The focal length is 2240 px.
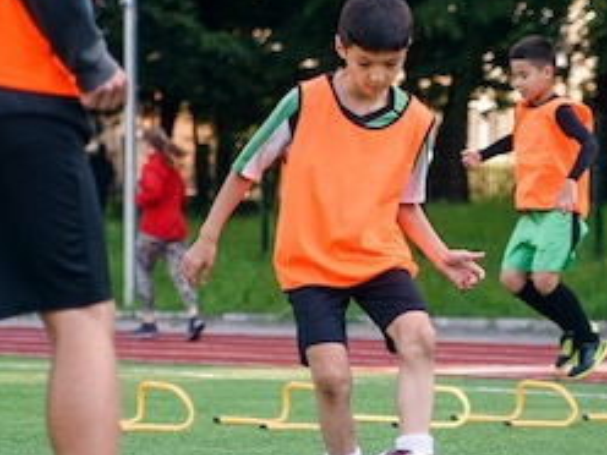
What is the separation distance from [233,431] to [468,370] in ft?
23.0

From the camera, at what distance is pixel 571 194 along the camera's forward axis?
1386cm

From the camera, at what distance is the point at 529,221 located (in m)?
14.6

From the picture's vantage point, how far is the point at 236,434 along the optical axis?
425 inches

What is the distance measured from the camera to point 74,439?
16.1ft

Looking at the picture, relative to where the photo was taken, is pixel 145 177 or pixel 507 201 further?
pixel 507 201

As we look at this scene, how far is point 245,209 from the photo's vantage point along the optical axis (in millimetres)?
33380

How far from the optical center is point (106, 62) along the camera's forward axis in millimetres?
4887

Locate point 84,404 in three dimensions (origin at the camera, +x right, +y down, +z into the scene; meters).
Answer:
(-0.48, 0.39, 4.92)

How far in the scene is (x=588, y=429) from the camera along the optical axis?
37.0ft

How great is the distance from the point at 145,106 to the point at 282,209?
37.7 m

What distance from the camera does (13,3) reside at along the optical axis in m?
4.95

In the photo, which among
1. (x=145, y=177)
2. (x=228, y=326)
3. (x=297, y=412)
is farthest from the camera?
(x=228, y=326)

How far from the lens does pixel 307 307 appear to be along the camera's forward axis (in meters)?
7.29

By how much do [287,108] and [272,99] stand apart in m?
38.0

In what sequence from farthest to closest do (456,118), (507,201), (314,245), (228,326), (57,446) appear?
(456,118)
(507,201)
(228,326)
(314,245)
(57,446)

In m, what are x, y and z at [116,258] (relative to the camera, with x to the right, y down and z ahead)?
(-2.89, 0.47, 34.50)

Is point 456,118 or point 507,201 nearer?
point 507,201

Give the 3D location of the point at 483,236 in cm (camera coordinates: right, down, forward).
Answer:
(249, 12, 3090)

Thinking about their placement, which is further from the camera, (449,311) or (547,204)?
(449,311)

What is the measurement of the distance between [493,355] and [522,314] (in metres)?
6.83

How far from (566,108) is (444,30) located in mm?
27445

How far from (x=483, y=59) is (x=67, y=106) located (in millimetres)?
38653
